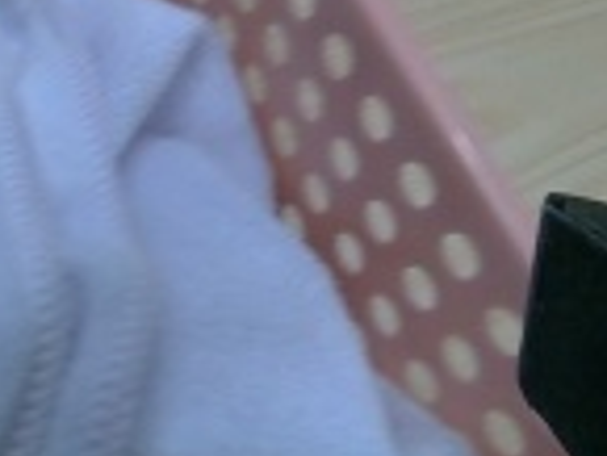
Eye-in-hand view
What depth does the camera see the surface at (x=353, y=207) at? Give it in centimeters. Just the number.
19.3
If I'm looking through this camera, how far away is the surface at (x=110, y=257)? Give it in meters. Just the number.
0.157
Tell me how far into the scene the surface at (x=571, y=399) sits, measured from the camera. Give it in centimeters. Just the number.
9.6
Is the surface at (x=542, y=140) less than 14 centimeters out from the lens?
No
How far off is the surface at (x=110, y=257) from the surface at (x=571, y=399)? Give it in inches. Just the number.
3.4
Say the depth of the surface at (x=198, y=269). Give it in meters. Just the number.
0.176
